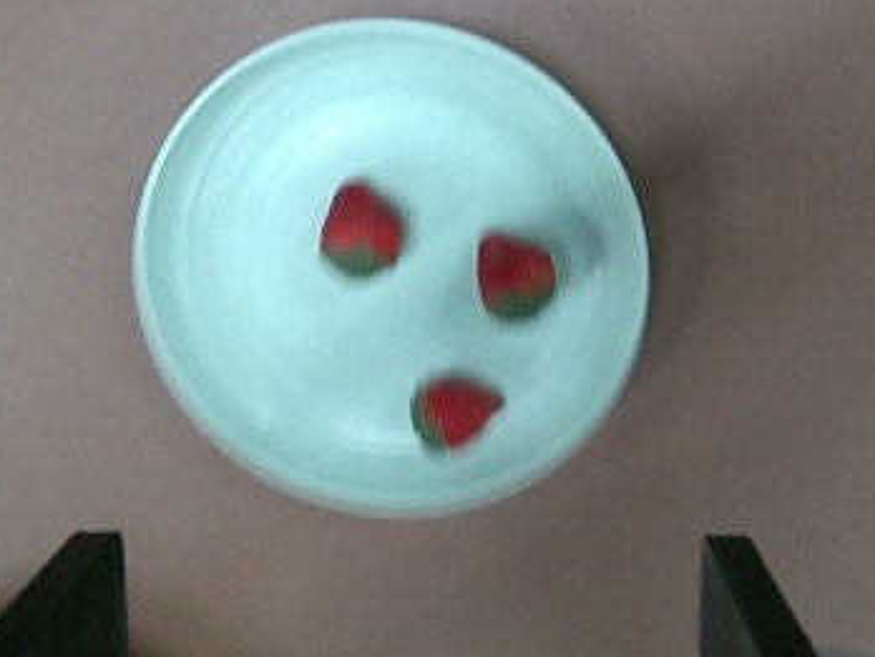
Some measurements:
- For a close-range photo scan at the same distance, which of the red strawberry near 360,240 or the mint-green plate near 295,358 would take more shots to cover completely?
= the mint-green plate
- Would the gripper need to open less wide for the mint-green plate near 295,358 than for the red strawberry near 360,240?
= no
